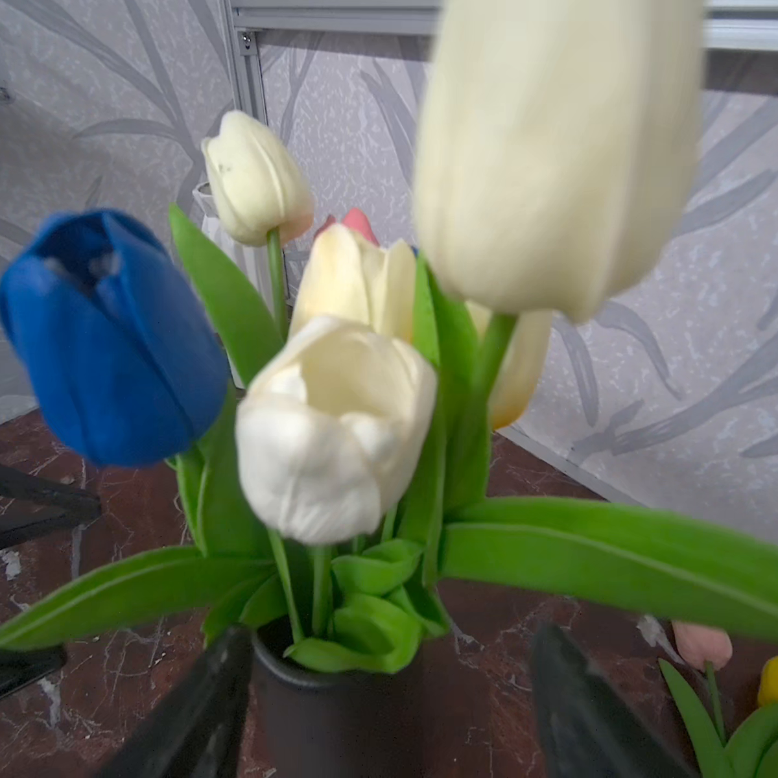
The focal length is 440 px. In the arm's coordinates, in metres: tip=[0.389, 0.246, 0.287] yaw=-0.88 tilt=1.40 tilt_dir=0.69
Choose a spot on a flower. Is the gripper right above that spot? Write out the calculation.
Flower: pixel (334, 412)
Spot straight below the gripper: (381, 642)
Error right in the picture ~ -0.008 m
Error up in the picture ~ 0.008 m
Picture right, in the arm's axes = (cos(yaw), sin(yaw)) = (cos(-0.88), sin(-0.88)) = (0.637, -0.771)
Picture up, in the arm's axes = (-sin(yaw), cos(yaw)) = (0.771, 0.637)
Move = error right * picture right + error up * picture up = -0.008 * (0.637, -0.771) + 0.008 * (0.771, 0.637) = (0.001, 0.011) m
Goal = tip + move = (0.389, 0.246) + (0.001, 0.011) = (0.390, 0.257) m
Length of the move = sqrt(0.001**2 + 0.011**2) = 0.011 m
Lined up (within 0.02 m)? 0.011 < 0.02, so yes
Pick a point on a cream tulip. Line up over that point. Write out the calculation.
Cream tulip: pixel (261, 190)
Spot straight below the gripper: (381, 642)
Error right in the picture ~ -0.042 m
Error up in the picture ~ 0.117 m
Picture right, in the arm's axes = (cos(yaw), sin(yaw)) = (cos(-0.88), sin(-0.88)) = (0.637, -0.771)
Picture up, in the arm's axes = (-sin(yaw), cos(yaw)) = (0.771, 0.637)
Move = error right * picture right + error up * picture up = -0.042 * (0.637, -0.771) + 0.117 * (0.771, 0.637) = (0.063, 0.107) m
Goal = tip + move = (0.389, 0.246) + (0.063, 0.107) = (0.452, 0.353) m
Length of the move = sqrt(0.063**2 + 0.107**2) = 0.124 m
Already lined up (within 0.02 m)? 0.124 >= 0.02, so no
